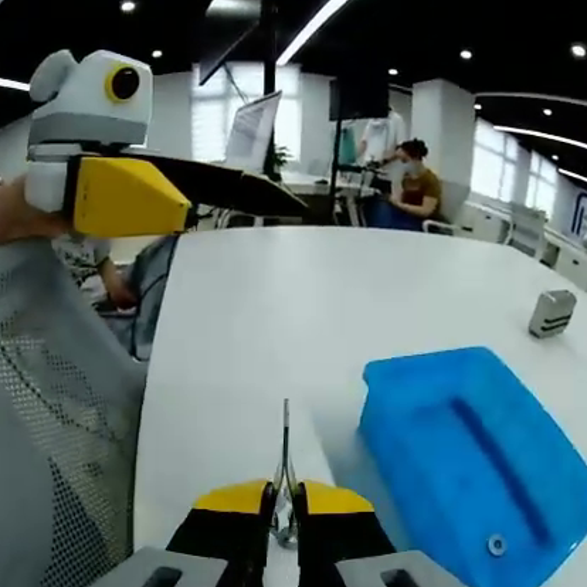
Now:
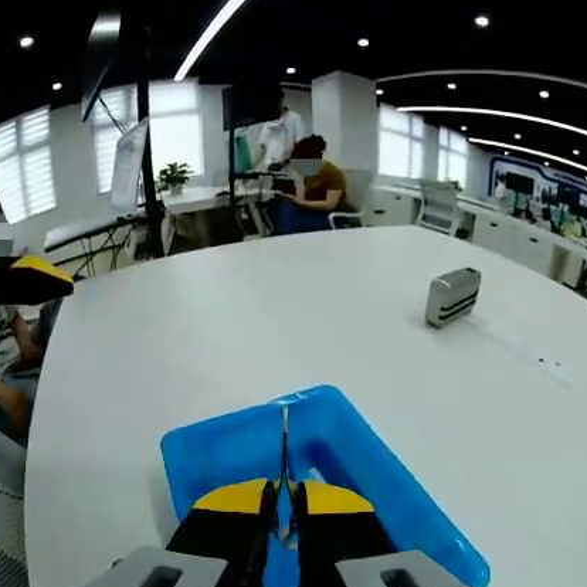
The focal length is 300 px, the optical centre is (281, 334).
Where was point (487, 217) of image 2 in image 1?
[569, 253]
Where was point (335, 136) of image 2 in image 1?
[434, 145]
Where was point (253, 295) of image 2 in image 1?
[380, 275]
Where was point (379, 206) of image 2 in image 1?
[468, 223]
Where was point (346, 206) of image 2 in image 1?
[440, 216]
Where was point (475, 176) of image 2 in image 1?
[562, 209]
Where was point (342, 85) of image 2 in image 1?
[443, 94]
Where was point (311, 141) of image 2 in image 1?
[413, 144]
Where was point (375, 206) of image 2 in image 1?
[464, 222]
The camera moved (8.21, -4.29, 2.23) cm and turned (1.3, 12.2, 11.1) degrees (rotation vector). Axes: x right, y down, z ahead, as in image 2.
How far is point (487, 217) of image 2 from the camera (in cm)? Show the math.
In image 1: (569, 253)
Lens distortion: too large to triangulate
Depth ~ 188.1 cm
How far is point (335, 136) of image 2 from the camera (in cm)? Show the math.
In image 1: (434, 145)
Lens distortion: too large to triangulate
Depth ~ 302.8 cm
